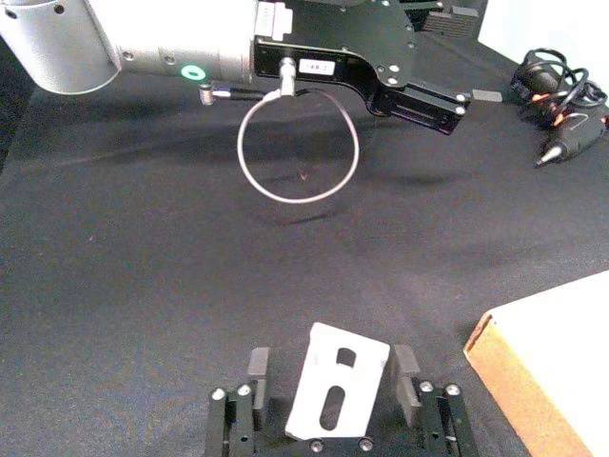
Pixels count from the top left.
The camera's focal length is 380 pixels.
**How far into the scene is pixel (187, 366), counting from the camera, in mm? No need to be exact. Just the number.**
197

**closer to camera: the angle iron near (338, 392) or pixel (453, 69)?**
angle iron near (338, 392)

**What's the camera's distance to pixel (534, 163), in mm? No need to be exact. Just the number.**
336

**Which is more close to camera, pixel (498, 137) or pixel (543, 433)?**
pixel (543, 433)

